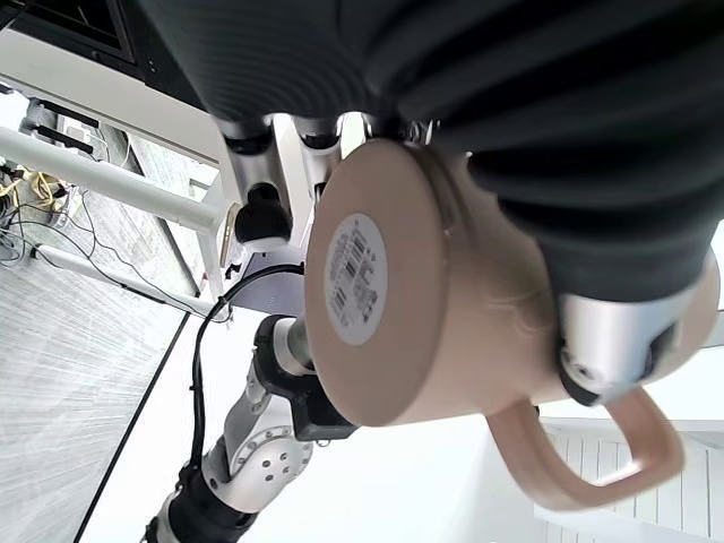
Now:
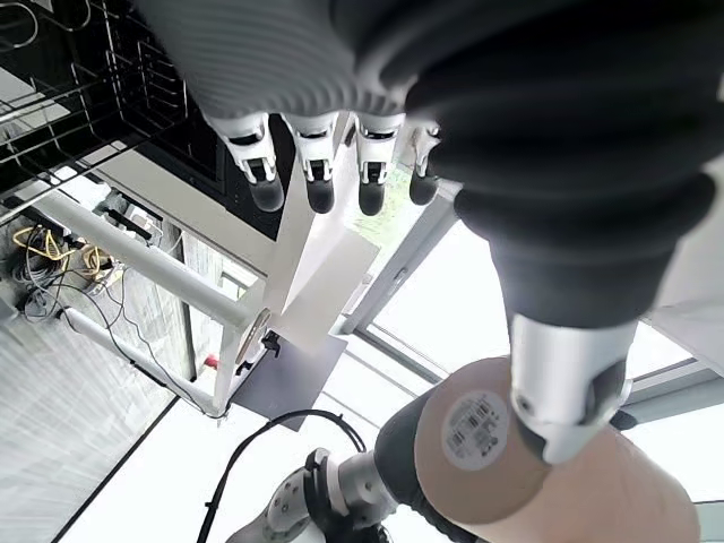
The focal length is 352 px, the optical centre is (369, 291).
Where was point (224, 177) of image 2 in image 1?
[128, 40]
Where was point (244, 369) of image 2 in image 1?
[233, 272]
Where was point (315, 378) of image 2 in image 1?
hidden
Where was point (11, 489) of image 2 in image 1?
[61, 417]
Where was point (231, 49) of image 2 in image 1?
on the gripper
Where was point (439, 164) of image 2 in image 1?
on the gripper
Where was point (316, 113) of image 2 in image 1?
on the gripper
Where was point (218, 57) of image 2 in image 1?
on the gripper
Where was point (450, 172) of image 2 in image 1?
on the gripper
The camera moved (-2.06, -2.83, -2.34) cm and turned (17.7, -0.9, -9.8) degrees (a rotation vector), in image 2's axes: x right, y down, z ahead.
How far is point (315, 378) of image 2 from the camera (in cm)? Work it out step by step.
In image 1: hidden, so can't triangulate
Depth ~ 106.7 cm
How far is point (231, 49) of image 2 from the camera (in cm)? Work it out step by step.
In image 1: it moves with the camera, so can't triangulate
Depth ~ 6.7 cm
